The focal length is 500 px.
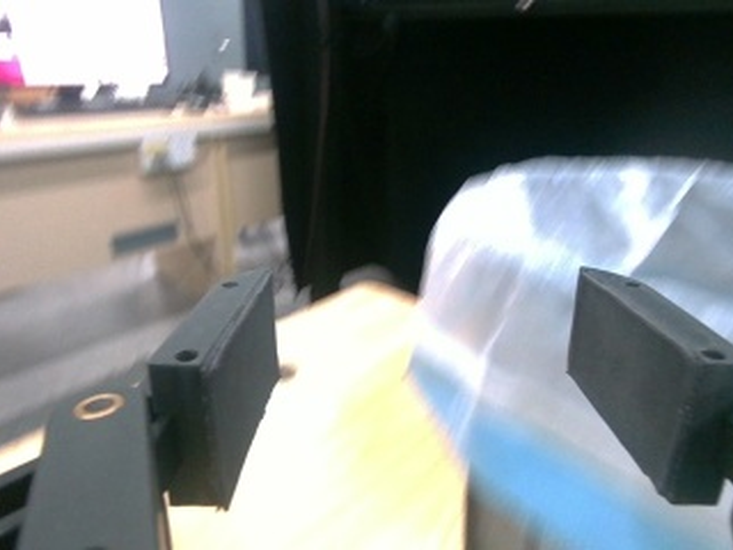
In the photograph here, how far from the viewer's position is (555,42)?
1153mm

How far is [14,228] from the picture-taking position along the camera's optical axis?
4.324 feet

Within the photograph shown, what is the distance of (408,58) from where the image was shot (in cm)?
146.9

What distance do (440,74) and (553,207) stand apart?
1219 mm

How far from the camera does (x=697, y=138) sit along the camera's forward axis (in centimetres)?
101.8

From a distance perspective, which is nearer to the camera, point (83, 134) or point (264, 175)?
point (83, 134)

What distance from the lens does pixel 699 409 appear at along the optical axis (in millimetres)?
70

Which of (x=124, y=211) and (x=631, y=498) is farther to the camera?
(x=124, y=211)

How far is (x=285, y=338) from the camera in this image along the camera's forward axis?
64.1 cm

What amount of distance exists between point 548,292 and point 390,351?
468 millimetres

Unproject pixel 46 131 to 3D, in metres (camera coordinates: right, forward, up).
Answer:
(-0.835, 1.304, 0.375)

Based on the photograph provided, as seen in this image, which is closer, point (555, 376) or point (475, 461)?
point (555, 376)

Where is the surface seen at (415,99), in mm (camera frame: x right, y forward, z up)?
(149, 1496, 529)

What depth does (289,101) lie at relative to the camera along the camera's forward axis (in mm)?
1477

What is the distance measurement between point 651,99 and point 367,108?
0.83m

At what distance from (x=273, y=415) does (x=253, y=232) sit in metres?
2.04

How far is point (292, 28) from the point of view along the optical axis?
1386mm

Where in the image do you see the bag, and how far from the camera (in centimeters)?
[690,250], 31.2 centimeters
